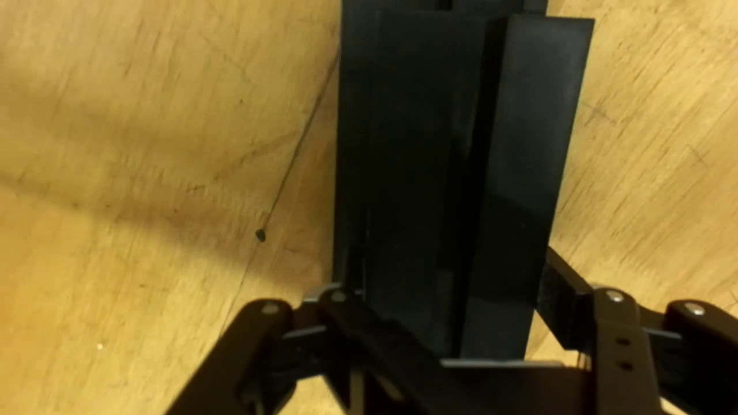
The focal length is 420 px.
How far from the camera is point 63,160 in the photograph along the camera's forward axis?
0.625 feet

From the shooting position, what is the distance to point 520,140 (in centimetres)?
13.2

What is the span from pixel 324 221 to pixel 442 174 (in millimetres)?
78

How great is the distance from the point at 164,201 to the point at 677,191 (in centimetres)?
23.8

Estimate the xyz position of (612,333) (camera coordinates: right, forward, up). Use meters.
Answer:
(0.055, 0.097, -0.028)

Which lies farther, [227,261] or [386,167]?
[227,261]

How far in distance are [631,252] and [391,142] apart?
0.14 metres

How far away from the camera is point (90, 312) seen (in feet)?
0.70

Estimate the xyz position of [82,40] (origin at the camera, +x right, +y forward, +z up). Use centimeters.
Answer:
(-12.0, 17.6, 7.0)

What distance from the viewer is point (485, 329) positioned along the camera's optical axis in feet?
0.51

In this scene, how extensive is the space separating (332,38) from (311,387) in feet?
0.58

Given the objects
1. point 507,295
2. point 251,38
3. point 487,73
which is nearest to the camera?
point 487,73

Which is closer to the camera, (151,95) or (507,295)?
(507,295)

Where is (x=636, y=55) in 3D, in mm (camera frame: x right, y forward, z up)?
(112, 179, 66)

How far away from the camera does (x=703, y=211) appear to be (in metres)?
0.20

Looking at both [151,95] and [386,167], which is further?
[151,95]

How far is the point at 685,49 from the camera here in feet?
0.58

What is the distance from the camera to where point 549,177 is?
0.447 feet

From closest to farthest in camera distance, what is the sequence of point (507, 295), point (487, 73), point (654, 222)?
point (487, 73) → point (507, 295) → point (654, 222)

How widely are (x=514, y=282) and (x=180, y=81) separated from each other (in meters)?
0.16

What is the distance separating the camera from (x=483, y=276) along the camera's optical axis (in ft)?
0.48

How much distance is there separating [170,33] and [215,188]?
0.220 ft

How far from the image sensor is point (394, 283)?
5.91 inches
